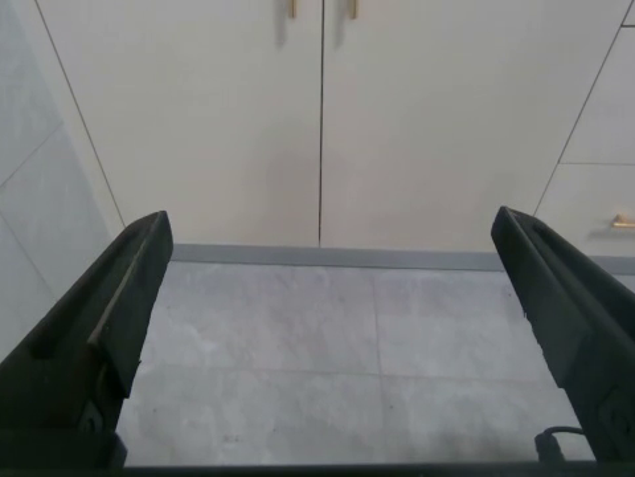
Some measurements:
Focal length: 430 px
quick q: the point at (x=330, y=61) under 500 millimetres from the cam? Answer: Nope.
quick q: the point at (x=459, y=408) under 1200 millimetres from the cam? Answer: Yep.
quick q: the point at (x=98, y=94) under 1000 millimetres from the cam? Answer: Yep.
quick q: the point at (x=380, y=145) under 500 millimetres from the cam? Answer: Nope.
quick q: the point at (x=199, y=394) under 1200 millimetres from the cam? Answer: Yep.
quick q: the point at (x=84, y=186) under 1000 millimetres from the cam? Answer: Yep.
